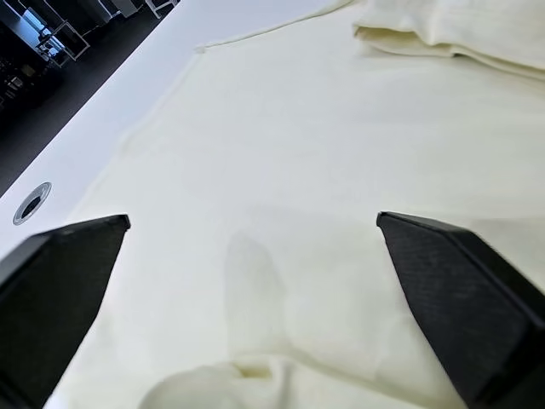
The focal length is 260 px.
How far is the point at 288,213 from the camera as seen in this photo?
14.5 cm

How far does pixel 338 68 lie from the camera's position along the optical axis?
20.2 cm

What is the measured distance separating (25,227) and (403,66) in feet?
1.32

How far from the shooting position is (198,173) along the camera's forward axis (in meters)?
0.21

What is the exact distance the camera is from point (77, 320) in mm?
70

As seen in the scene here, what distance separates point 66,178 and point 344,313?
1.163 ft

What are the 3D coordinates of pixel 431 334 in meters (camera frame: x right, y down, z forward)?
(0.044, 0.032, 0.070)

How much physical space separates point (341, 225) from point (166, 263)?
4.32 inches

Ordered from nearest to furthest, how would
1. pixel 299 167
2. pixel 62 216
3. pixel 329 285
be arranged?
pixel 329 285, pixel 299 167, pixel 62 216

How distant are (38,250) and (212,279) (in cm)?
9.0

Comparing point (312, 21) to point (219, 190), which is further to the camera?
point (312, 21)

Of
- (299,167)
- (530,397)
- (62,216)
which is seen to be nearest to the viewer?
(530,397)

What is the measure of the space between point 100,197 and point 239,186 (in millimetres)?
162

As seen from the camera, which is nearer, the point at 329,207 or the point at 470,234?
the point at 470,234

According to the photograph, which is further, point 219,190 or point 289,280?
point 219,190

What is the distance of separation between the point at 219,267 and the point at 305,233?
52mm

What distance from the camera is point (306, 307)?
0.11m

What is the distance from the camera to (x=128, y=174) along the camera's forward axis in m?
0.26

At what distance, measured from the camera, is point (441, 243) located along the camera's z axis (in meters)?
0.07

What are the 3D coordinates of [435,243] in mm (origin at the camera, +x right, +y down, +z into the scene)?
(42, 7, 66)

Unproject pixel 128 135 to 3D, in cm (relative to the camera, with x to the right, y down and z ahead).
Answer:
(-16.8, -9.4, 30.6)

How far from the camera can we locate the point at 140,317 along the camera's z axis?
14.6 cm

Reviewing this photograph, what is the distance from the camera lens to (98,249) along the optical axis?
0.08 metres
